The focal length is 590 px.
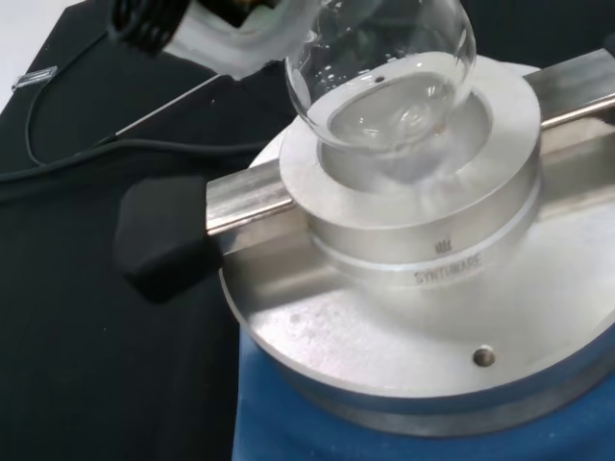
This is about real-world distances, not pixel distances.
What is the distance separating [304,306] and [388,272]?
0.029 meters

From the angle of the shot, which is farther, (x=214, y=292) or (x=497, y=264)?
(x=214, y=292)

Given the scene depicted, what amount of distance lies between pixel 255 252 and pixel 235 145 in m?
0.211

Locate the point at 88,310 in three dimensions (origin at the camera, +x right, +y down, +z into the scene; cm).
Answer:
(-12.7, 4.6, 34.1)

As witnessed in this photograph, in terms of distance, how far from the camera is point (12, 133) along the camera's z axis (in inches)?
20.40

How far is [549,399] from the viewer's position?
16.3 cm

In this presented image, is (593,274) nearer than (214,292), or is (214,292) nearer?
(593,274)

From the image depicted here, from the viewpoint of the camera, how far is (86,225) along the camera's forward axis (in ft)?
1.298

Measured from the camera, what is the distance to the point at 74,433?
288 mm

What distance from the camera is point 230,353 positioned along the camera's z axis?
0.290 metres

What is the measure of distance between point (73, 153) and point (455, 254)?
383 millimetres

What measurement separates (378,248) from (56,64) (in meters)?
0.531

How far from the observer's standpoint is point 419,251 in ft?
0.528

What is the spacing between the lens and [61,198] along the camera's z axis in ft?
1.396

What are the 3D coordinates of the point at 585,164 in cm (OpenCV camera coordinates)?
(8.3, -2.0, 17.8)

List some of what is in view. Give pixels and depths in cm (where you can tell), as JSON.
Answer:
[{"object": "block", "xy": [422, 249], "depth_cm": 16.0}, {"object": "flask", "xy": [383, 67]}]

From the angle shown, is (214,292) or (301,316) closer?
(301,316)

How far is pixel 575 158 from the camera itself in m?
0.178
